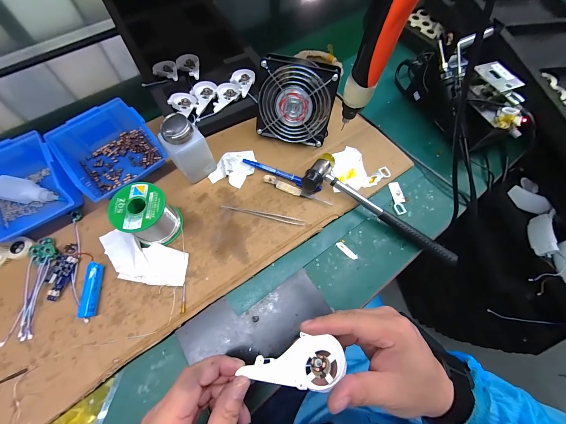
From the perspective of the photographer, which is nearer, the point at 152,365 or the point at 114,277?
the point at 152,365

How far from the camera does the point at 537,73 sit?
1.379ft

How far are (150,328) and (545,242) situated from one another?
0.695m

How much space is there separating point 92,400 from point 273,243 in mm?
286

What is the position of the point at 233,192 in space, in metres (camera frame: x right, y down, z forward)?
(-0.081, -0.031, 0.404)

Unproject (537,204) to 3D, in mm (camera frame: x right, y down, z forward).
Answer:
(526, -16, 510)

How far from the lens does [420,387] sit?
0.205 meters

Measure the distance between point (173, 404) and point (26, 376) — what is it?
25.1 cm

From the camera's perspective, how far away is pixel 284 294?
348mm

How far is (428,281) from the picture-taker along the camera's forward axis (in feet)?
2.632

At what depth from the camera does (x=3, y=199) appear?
0.381 m

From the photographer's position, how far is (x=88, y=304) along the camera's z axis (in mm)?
317

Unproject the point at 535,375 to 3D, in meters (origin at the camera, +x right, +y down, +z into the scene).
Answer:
(0.991, 0.641, 0.968)

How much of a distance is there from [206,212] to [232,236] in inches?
2.32

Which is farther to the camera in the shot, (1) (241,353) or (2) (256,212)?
(2) (256,212)

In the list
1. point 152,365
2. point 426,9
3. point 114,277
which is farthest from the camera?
point 426,9

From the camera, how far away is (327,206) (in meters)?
0.401

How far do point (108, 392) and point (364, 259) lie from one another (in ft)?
1.233

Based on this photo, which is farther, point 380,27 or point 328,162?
point 328,162

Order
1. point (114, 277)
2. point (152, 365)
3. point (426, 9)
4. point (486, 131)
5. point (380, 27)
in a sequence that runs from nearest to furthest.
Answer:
point (380, 27) < point (152, 365) < point (114, 277) < point (486, 131) < point (426, 9)

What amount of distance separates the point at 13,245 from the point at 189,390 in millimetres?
356

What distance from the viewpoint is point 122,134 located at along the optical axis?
0.437 m

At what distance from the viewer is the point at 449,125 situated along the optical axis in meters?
0.432
